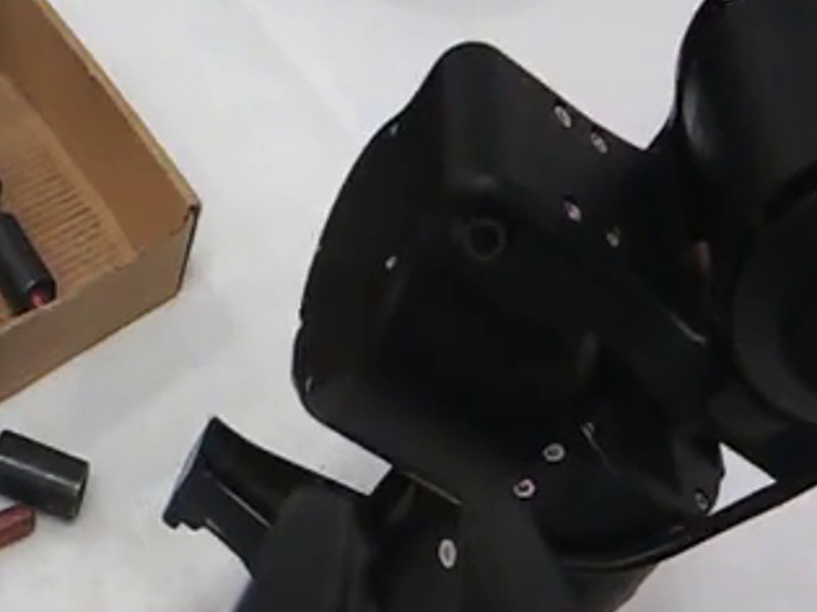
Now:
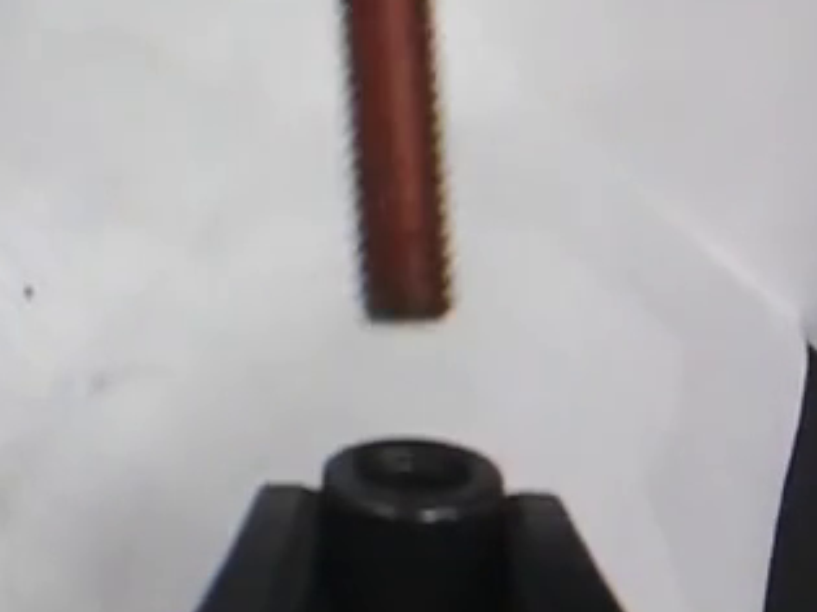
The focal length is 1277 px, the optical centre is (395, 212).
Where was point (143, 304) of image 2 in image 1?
hidden
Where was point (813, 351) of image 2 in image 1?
out of view
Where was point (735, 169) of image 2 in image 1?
out of view
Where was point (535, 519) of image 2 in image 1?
on the gripper
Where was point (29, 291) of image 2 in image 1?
hidden
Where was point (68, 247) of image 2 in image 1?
hidden
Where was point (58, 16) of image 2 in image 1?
[552, 85]
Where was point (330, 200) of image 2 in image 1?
hidden
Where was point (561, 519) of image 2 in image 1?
on the gripper
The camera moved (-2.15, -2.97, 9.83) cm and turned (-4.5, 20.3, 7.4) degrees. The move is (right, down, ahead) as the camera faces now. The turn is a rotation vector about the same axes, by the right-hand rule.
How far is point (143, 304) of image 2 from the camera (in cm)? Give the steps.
Same point in image 1: hidden, so can't triangulate
Depth ≈ 45.2 cm
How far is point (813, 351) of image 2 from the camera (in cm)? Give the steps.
Same point in image 1: out of view, so can't triangulate
Depth ≈ 64.2 cm
